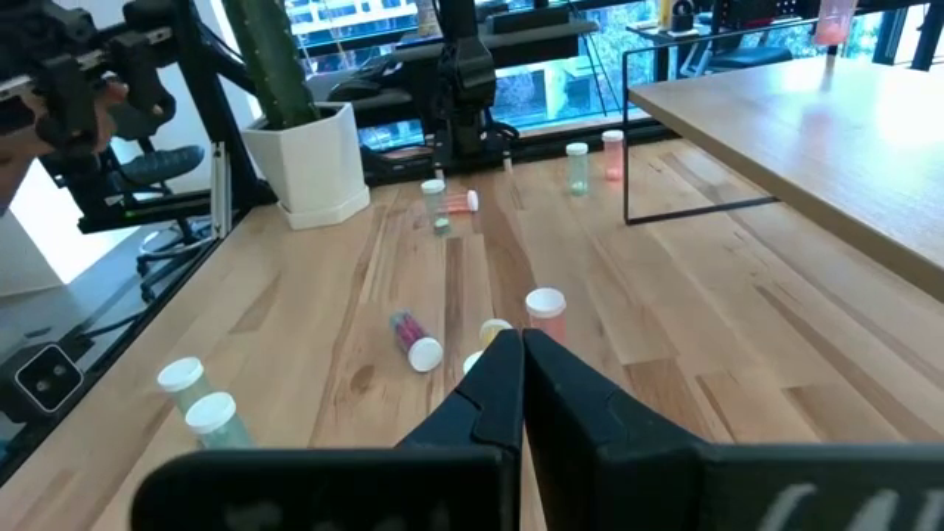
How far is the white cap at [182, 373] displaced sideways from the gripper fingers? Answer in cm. 20.8 cm to the left.
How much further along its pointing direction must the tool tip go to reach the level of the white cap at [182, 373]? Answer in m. About 0.172 m.
